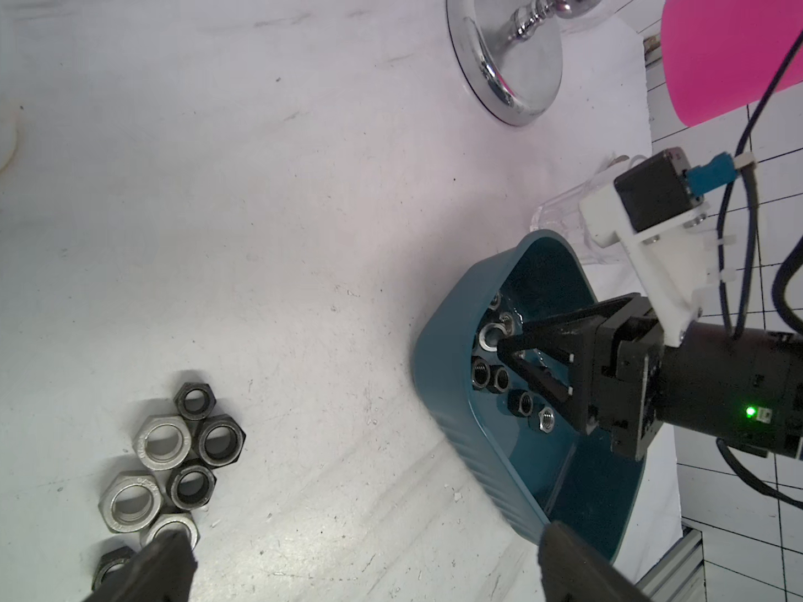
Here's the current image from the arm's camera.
Horizontally, the silver nut at [124, 521] is offset from the gripper to the left.
The axial distance from the jaws to the silver nut at [124, 521] is 5 cm.
